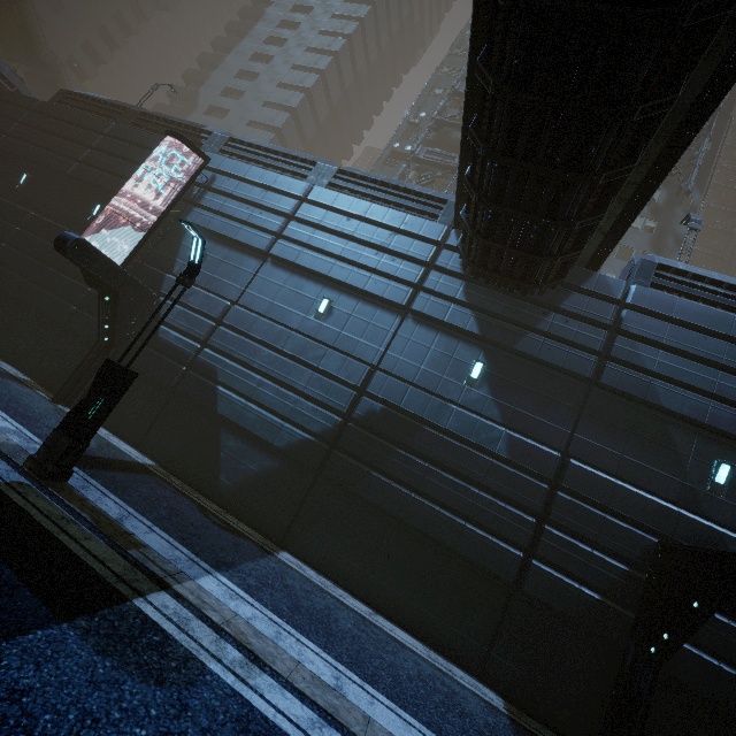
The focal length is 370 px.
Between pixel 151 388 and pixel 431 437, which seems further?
pixel 151 388

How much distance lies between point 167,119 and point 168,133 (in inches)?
170

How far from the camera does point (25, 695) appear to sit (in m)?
3.19

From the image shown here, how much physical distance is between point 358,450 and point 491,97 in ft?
29.6

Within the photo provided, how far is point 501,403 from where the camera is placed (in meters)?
11.0

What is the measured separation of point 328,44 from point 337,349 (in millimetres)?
45713

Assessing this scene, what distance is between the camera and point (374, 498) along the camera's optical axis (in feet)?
34.2

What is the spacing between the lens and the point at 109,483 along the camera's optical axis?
8.46 m

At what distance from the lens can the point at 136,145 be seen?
17.7 m

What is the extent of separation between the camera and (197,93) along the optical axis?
41656 millimetres

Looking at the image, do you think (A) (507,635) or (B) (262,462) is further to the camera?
(B) (262,462)

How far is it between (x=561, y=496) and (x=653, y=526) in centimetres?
216

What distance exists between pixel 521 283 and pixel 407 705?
10426 mm

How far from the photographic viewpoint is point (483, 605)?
936 cm

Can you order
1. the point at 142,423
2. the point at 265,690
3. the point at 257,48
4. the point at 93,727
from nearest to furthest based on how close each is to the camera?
the point at 93,727
the point at 265,690
the point at 142,423
the point at 257,48

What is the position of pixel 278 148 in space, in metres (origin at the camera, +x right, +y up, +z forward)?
(-4.08, 10.02, 16.83)

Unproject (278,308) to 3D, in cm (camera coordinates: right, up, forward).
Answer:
(-324, 215, 1338)

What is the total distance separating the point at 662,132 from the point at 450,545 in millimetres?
10715

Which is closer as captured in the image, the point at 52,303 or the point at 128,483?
the point at 128,483

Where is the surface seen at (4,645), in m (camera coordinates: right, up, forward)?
(-3.47, -2.64, 3.50)

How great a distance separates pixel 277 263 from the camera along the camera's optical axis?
46.2ft

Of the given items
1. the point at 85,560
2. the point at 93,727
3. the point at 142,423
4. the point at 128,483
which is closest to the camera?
the point at 93,727

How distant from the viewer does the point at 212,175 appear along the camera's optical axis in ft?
52.5
